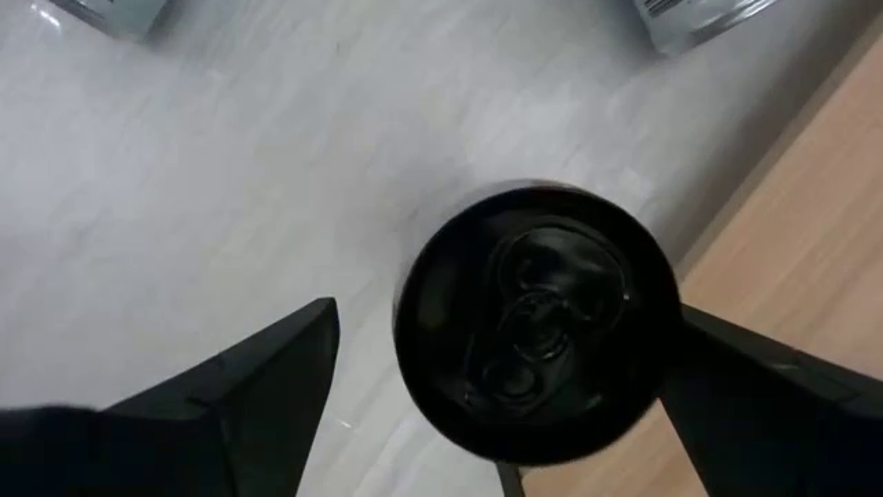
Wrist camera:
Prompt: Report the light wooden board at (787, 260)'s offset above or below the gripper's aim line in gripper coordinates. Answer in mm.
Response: 21 millimetres down.

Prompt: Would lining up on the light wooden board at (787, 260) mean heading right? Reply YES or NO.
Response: YES.

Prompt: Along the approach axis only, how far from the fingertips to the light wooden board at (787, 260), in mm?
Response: Around 93 millimetres.

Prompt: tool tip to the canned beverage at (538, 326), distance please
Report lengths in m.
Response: Around 0.027 metres.

